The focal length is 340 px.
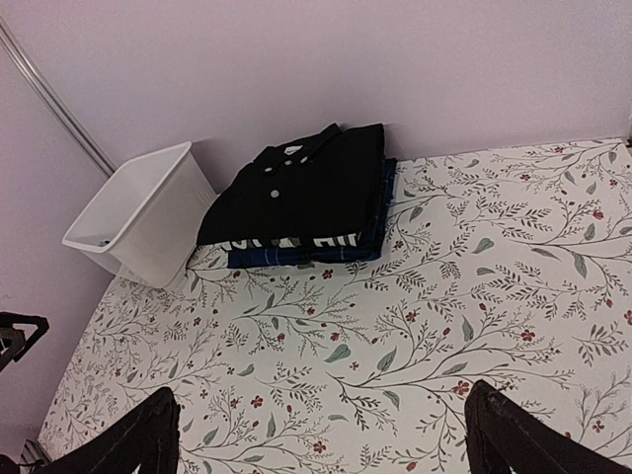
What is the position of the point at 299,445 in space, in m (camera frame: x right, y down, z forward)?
(-0.020, 0.234, 0.324)

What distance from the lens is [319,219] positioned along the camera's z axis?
0.422 meters

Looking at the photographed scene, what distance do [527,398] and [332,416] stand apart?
0.683 ft

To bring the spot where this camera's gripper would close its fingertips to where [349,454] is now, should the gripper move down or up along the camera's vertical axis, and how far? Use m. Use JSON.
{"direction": "down", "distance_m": 0.175}

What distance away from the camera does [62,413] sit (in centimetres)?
50.2

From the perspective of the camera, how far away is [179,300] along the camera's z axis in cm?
57.5

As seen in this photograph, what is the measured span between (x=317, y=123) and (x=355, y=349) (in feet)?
1.268

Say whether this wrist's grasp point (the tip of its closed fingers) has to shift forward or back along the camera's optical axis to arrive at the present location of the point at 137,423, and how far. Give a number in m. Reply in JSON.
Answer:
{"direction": "back", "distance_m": 0.024}

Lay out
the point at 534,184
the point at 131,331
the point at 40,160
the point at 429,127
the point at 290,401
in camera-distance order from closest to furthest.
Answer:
the point at 290,401 < the point at 534,184 < the point at 429,127 < the point at 131,331 < the point at 40,160

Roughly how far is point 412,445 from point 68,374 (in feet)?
2.412

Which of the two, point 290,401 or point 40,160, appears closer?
point 290,401

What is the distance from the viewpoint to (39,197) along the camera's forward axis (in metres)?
0.625

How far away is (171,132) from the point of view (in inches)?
26.44

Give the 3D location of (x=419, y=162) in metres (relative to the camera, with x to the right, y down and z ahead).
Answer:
(0.174, -0.125, 0.552)

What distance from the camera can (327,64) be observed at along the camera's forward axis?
1.582 ft

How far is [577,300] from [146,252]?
24.70 inches

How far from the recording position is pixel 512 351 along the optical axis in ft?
0.976

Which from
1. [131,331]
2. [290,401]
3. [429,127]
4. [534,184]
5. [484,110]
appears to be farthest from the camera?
[131,331]

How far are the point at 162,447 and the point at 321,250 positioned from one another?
390 millimetres

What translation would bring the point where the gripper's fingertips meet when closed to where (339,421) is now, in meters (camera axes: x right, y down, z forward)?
(0.022, 0.150, 0.235)

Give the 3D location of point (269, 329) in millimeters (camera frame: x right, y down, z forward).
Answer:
(-68, 131, 453)

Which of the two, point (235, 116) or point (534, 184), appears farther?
point (235, 116)

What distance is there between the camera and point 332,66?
48.4 cm

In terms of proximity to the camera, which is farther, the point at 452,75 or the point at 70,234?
the point at 70,234

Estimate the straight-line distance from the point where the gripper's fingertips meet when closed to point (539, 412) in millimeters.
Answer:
285

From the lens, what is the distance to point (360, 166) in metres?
0.464

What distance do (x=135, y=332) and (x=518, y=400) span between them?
2.075 ft
